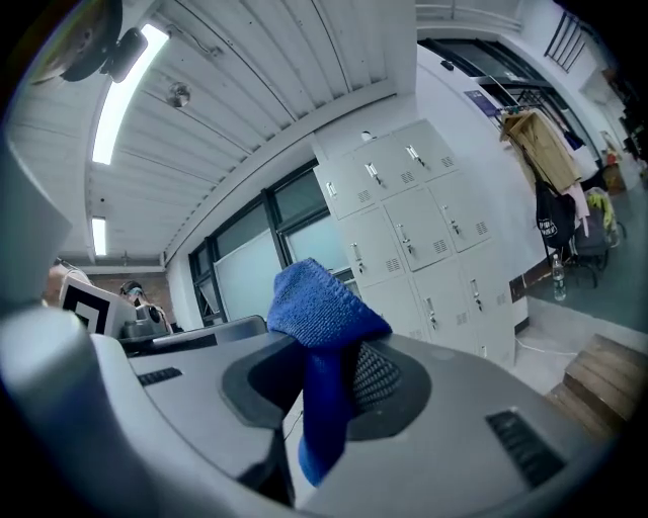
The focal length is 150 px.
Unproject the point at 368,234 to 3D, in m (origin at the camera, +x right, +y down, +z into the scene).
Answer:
(0.253, -0.121, 0.902)

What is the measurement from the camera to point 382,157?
872 millimetres

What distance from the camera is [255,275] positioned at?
218.8 cm

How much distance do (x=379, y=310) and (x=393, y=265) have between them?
0.283 metres

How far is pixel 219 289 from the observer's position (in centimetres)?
249.0

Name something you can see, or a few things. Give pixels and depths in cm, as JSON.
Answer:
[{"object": "cloth", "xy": [322, 348], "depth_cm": 7.6}]

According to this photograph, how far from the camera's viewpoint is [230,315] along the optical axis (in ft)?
7.984

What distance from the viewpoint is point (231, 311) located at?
2.420 metres

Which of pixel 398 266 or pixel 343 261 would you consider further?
pixel 343 261

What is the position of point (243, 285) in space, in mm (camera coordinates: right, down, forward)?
(-1349, 517, 2287)

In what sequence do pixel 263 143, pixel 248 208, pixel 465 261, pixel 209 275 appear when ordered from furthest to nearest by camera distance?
pixel 209 275 → pixel 248 208 → pixel 263 143 → pixel 465 261

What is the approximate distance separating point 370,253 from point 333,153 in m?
1.257

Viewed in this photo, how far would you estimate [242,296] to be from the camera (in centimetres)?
229.7

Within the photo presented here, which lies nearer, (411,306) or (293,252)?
(411,306)

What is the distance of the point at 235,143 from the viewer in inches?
58.53

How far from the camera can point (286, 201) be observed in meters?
2.140

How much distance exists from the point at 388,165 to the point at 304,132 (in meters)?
1.296

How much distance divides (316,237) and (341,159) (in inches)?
41.25
